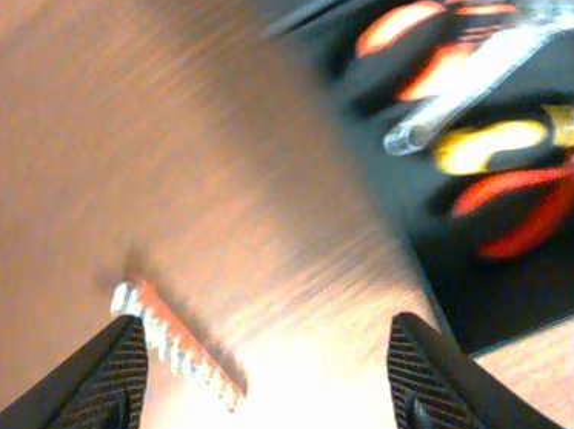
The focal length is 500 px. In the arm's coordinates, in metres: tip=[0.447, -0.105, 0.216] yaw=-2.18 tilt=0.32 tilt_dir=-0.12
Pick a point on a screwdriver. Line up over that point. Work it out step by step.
Screwdriver: at (517, 142)
Where the gripper would land: (324, 157)
Gap right in the image ≈ 0.106 m
Gap up in the image ≈ 0.016 m
Image right, in the arm's axes = (cos(yaw), sin(yaw)) = (cos(-2.18), sin(-2.18)) = (-0.572, -0.820)
Image up, in the arm's axes = (-sin(yaw), cos(yaw)) = (0.820, -0.572)
Move = gap right * image right + gap up * image up = 0.106 * (-0.572, -0.820) + 0.016 * (0.820, -0.572) = (-0.048, -0.096) m
Target = tip + move = (0.447, -0.105) + (-0.048, -0.096) = (0.399, -0.201) m
Length of the move = sqrt((-0.048)^2 + (-0.096)^2) = 0.107 m
Lined up before the move (within 0.02 m)? 0.107 >= 0.02, so no
